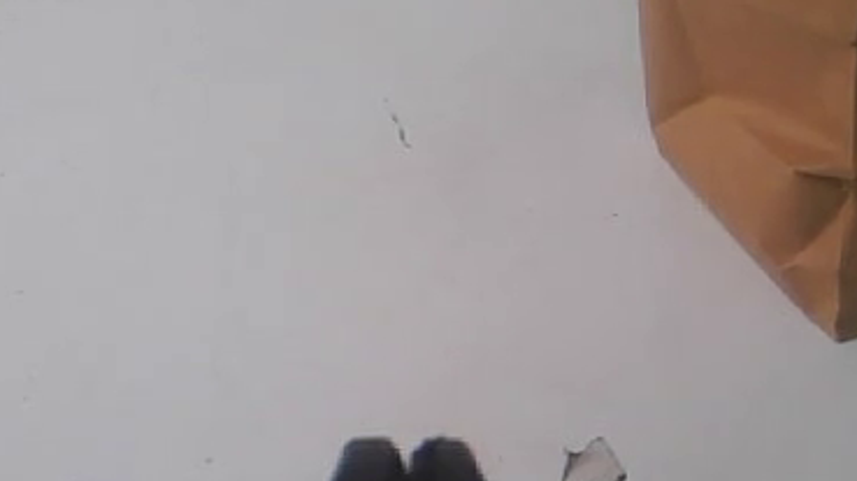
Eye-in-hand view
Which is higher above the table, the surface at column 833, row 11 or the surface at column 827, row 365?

The surface at column 833, row 11.

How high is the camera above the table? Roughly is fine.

Roughly 32 cm.

